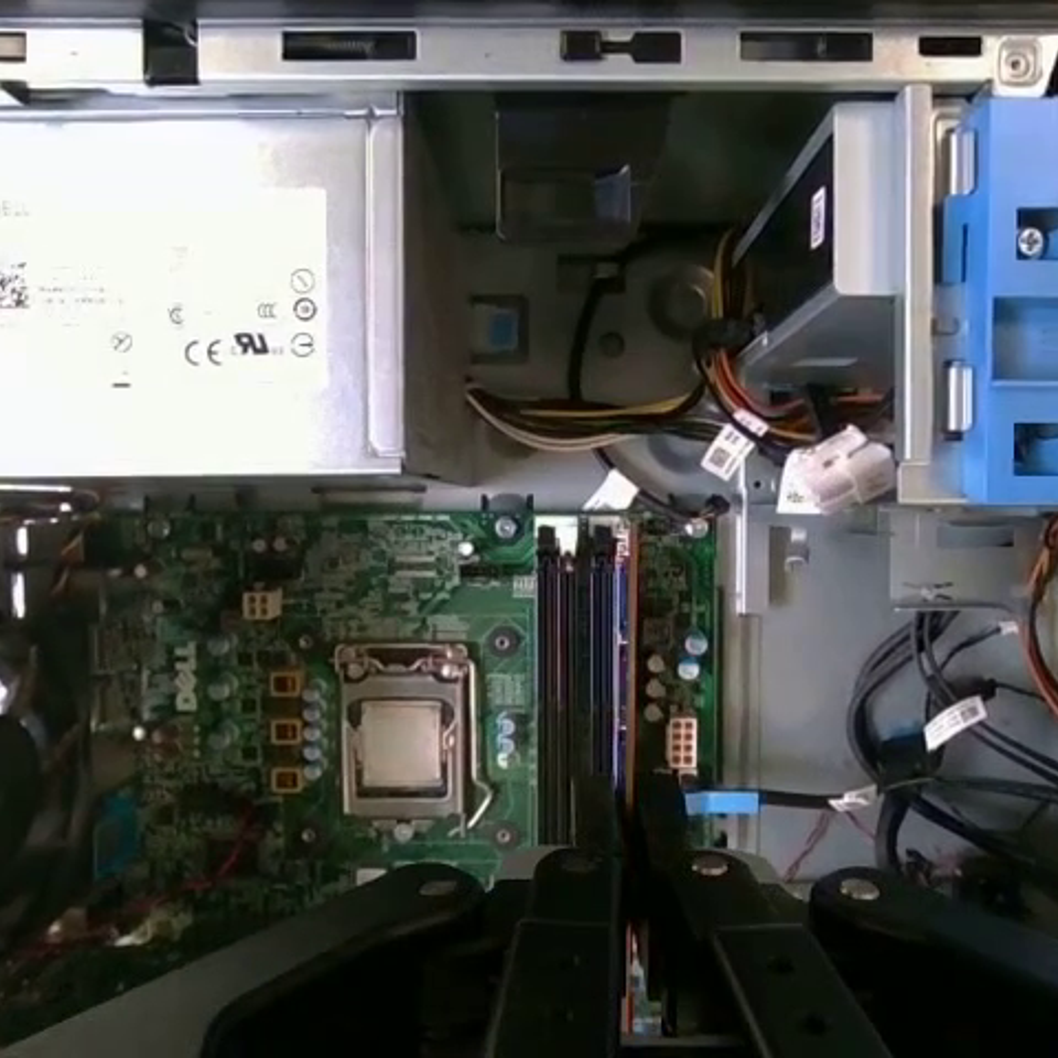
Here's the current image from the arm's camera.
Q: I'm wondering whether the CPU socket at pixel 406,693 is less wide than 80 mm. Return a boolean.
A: True
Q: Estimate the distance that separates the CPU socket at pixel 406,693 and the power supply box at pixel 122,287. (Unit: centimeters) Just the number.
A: 18.5
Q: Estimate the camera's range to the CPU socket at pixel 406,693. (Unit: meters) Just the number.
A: 0.329
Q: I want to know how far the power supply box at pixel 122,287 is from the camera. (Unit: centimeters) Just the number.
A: 18.6
